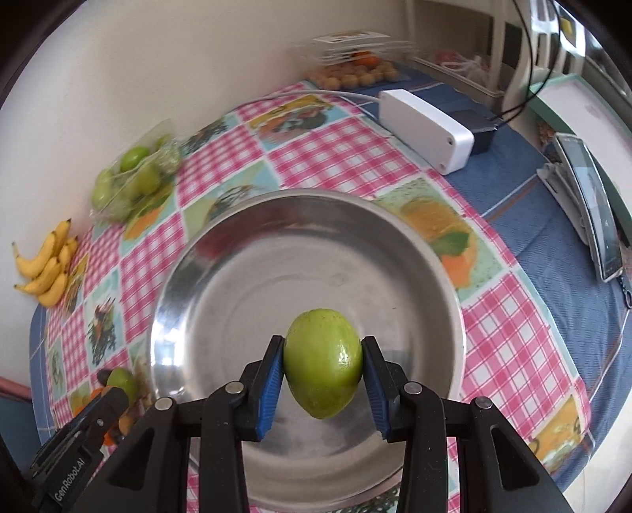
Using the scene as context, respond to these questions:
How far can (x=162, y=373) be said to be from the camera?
0.520ft

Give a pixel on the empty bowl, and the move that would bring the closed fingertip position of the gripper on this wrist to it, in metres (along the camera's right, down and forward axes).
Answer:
(245,253), offset (-0.067, -0.058, 0.075)

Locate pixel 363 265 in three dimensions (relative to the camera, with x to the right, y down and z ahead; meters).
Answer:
(0.033, -0.010, 0.181)

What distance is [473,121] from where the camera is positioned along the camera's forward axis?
18.2cm

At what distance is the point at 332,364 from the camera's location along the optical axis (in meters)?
0.10

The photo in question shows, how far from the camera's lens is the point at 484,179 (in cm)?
19.1

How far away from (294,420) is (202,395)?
3.21 inches

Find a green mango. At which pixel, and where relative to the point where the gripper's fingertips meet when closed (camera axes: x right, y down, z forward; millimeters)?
[323,363], offset (0, -1, -33)

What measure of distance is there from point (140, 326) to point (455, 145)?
360 mm

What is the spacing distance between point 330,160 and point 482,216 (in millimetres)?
162

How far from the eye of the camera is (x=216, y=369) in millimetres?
176

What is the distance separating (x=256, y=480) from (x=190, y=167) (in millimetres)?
377

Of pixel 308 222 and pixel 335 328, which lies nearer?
pixel 335 328

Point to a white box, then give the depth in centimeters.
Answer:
(425, 128), 18.6 centimeters

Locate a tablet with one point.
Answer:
(591, 205)

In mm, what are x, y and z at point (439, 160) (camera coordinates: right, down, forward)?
(115, -114, 195)

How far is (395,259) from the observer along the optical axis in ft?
0.54

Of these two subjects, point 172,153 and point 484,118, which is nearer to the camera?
point 484,118

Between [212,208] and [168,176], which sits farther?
[168,176]

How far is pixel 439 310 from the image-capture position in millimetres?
135

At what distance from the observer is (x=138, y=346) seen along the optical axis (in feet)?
0.66
